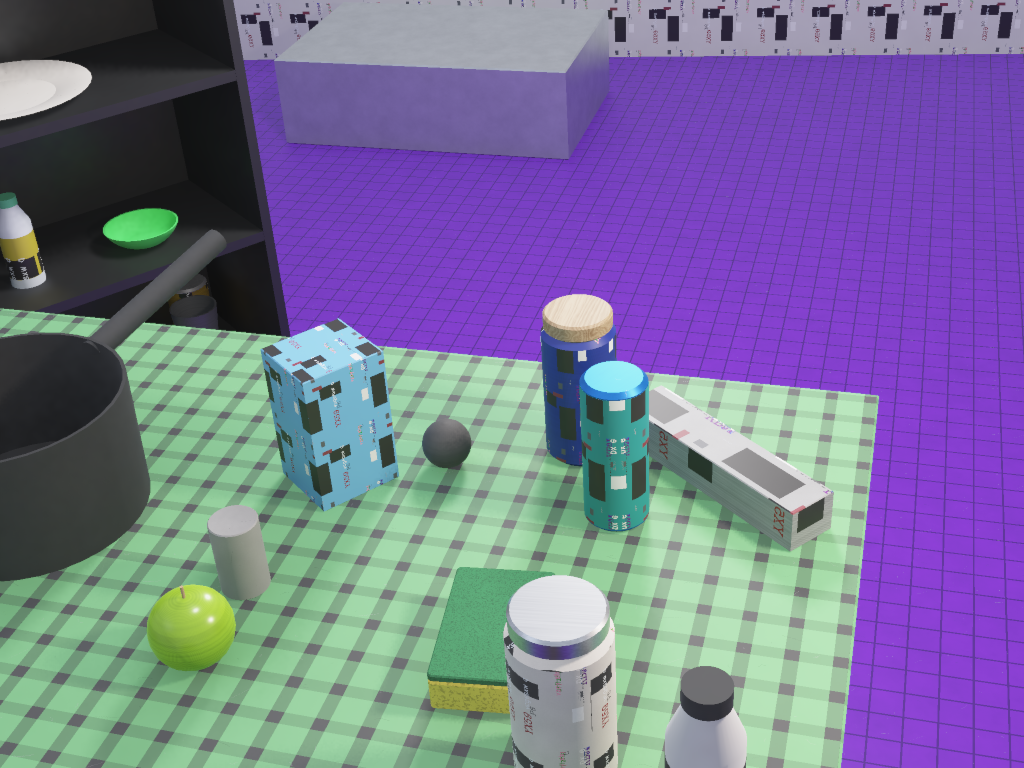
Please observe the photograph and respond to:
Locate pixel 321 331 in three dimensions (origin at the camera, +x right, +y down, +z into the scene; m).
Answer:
(-0.159, -0.044, 1.137)

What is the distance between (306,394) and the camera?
42.40 inches

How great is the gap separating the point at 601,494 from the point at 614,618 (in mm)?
108

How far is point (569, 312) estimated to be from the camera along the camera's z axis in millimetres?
1116

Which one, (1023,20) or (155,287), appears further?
(1023,20)

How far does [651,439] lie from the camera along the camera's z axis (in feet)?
3.825

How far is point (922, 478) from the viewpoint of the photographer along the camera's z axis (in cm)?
249.0

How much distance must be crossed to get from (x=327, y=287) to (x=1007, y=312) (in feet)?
5.079

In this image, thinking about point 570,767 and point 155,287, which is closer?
point 570,767

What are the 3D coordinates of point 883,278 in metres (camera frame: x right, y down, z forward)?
(0.853, -0.242, 3.125)

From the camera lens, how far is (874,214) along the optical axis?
11.159 ft

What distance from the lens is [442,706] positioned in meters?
0.941

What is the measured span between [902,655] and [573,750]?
1415 mm

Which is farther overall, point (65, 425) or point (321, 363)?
point (65, 425)

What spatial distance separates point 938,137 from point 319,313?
1.824m

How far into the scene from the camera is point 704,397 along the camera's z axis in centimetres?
125.1

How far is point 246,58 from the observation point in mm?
4666
